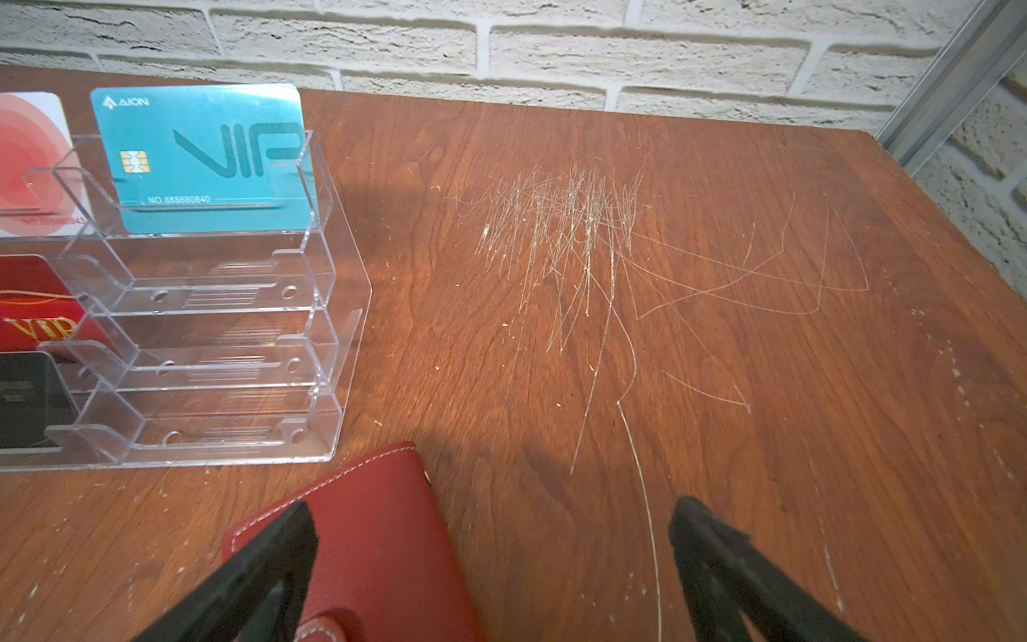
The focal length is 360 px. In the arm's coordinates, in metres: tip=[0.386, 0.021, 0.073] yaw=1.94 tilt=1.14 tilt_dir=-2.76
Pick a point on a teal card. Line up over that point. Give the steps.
Teal card: pixel (205, 148)
Spot straight below the gripper: (492, 556)
Gap right in the picture: about -0.123 m
Gap up in the picture: about 0.132 m
Picture right, in the arm's axes = (cos(yaw), sin(yaw)) = (cos(1.94), sin(1.94)) = (-0.361, 0.933)
Picture up, in the arm's axes = (-sin(yaw), cos(yaw)) = (-0.933, -0.361)
Move = gap right * picture right + gap up * picture up = -0.123 * (-0.361, 0.933) + 0.132 * (-0.933, -0.361) = (-0.079, -0.162) m
Goal = tip + move = (0.386, 0.021) + (-0.079, -0.162) = (0.307, -0.141) m
Length of the move = sqrt((-0.079)^2 + (-0.162)^2) = 0.180 m
Lined up to begin with (within 0.02 m)? 0.180 >= 0.02, so no
